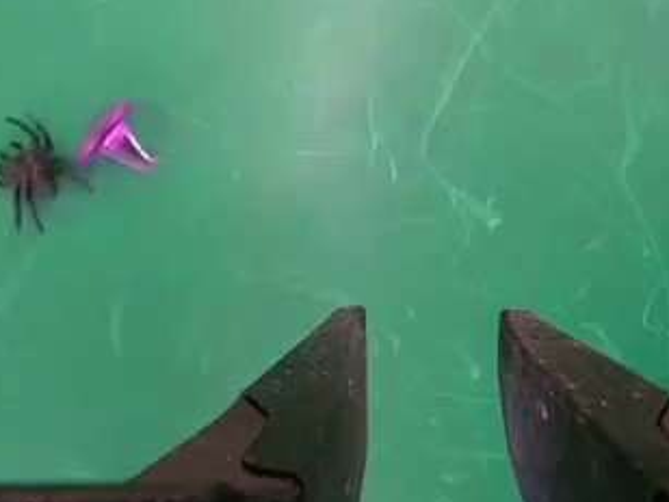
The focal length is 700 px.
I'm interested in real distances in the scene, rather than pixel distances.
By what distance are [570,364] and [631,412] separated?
1.3 centimetres

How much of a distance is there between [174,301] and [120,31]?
0.290 feet

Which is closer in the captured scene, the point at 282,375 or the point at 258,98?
the point at 282,375

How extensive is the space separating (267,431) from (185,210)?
172 mm

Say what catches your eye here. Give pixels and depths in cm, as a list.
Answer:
- black spider (22, 169): 21.8 cm

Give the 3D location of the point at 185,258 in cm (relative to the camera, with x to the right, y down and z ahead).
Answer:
(-4.9, 0.2, 23.5)

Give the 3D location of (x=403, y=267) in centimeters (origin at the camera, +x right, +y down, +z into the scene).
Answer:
(2.5, 0.6, 25.4)

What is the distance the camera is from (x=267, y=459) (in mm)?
63

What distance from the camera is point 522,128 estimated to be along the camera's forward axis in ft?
0.840

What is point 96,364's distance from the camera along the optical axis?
0.769 feet

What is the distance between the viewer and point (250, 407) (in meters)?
0.073

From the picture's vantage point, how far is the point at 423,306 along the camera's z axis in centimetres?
25.8

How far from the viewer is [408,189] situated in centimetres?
25.0

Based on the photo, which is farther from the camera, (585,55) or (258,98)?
(585,55)

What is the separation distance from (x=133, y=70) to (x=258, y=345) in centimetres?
10.0

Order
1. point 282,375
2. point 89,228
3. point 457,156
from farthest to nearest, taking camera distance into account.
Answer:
1. point 457,156
2. point 89,228
3. point 282,375

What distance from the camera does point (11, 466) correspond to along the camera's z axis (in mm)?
234

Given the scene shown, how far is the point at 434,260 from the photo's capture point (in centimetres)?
25.6
